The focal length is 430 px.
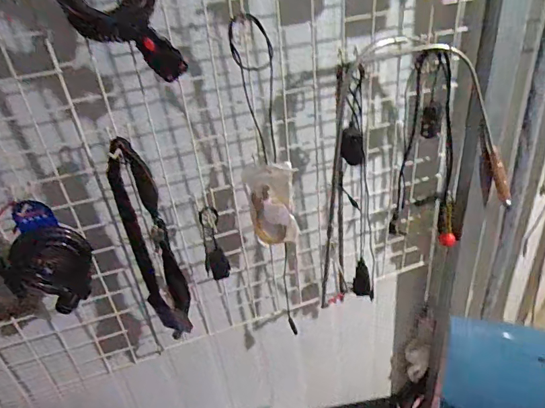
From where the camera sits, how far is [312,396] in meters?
1.090

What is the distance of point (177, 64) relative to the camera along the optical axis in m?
0.524

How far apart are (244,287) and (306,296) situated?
144mm

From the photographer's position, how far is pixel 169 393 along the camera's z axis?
891 mm

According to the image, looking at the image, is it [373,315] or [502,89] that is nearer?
[502,89]

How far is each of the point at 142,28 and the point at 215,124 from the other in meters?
0.201

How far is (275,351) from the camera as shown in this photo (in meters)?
0.976

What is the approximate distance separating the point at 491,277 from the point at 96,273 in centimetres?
82.3

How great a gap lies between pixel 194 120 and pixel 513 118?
1.785ft

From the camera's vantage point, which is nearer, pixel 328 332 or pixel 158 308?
pixel 158 308

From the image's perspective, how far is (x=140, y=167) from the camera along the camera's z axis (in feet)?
1.895

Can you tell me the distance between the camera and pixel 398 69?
27.55 inches

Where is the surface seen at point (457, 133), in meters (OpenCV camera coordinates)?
(0.324, -0.124, 0.746)

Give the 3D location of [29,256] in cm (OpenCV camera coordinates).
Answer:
(-34.6, 7.4, 60.5)

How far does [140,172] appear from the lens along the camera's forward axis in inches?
23.06

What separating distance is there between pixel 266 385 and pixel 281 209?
0.546 meters

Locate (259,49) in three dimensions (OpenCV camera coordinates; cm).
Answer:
(-1.9, -22.4, 61.8)

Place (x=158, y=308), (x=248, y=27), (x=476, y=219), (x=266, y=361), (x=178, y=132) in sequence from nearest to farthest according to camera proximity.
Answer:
1. (x=248, y=27)
2. (x=178, y=132)
3. (x=158, y=308)
4. (x=476, y=219)
5. (x=266, y=361)

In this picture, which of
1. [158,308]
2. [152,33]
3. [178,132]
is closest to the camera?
[152,33]

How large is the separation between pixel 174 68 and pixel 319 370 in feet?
2.733

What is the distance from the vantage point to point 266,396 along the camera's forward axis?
103.9cm

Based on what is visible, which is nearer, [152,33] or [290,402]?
[152,33]

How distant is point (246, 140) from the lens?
0.687 m
